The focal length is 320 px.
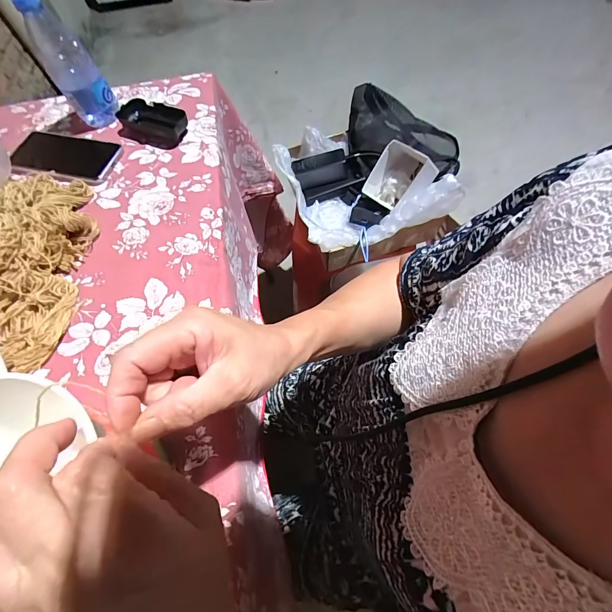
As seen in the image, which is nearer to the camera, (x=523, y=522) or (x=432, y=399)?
(x=523, y=522)

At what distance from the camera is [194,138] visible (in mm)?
505

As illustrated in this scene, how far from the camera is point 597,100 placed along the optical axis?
1.653 m

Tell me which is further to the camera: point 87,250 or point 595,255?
point 87,250

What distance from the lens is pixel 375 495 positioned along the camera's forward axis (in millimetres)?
272

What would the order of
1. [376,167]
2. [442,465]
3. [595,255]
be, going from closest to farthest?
[595,255] < [442,465] < [376,167]

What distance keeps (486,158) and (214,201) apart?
1747 mm

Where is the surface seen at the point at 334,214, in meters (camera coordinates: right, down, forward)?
(0.068, -0.219, 0.772)

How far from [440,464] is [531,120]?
7.019 ft

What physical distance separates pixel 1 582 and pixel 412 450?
231 millimetres

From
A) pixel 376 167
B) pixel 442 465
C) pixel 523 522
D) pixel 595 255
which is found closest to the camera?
pixel 523 522

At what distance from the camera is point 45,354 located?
1.168 feet

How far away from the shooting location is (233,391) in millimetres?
193

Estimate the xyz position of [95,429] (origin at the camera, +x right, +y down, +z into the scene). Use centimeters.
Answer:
(-12.7, 7.5, 19.4)

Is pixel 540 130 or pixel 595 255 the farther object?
pixel 540 130

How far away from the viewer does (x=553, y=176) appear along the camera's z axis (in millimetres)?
216

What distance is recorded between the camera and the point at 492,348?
203 millimetres

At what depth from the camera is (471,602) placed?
0.582ft

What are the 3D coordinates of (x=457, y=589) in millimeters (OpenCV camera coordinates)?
(86, 161, 184)

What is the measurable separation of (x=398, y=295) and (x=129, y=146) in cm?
47.5

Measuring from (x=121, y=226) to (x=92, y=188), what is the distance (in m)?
0.087

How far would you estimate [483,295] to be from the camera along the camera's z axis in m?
0.224

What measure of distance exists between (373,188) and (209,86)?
380 mm
